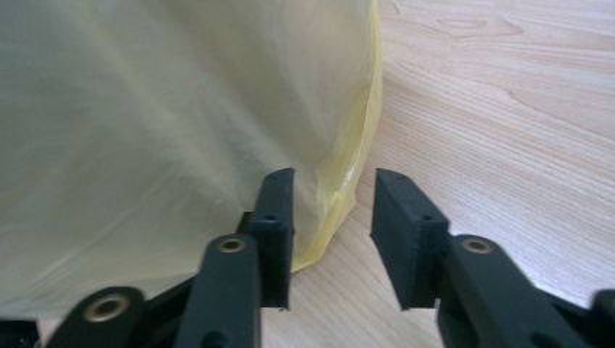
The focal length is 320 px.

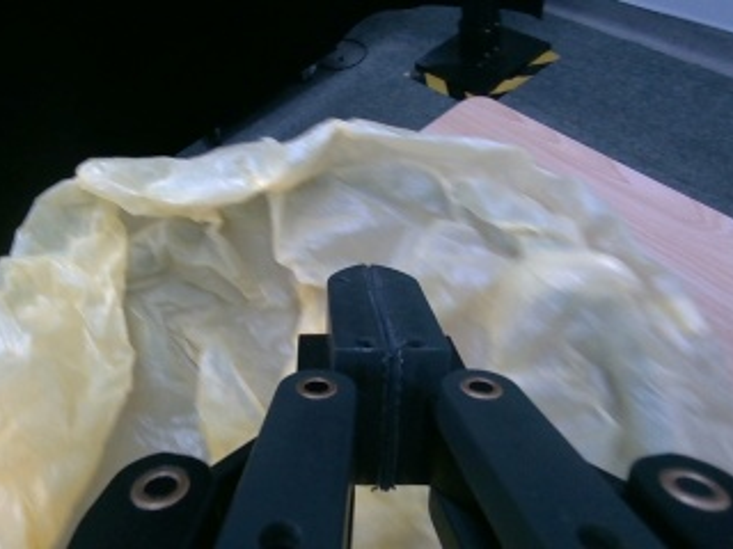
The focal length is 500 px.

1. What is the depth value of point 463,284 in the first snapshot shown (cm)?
The camera is 6.1 centimeters from point 463,284 in the first snapshot shown.
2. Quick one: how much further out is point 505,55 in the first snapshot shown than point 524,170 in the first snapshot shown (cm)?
Something like 3.7 centimeters.
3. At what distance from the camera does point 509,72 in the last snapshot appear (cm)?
I'd estimate 151.3 centimeters.
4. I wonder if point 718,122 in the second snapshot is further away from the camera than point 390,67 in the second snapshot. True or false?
False.
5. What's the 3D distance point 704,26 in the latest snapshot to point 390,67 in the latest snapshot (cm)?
Estimated: 89.2 centimeters.
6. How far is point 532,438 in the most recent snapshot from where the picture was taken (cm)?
Roughly 6.4 centimeters.
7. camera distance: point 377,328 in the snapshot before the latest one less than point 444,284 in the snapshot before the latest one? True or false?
False.
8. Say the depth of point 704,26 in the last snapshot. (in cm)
Somewhere near 148.7 centimeters.
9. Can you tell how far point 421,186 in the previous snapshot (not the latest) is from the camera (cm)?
Depth: 19.3 centimeters.
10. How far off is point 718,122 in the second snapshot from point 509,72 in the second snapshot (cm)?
Around 54.2 centimeters.
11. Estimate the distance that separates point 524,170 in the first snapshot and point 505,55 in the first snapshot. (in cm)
Straight line: 8.7 centimeters.
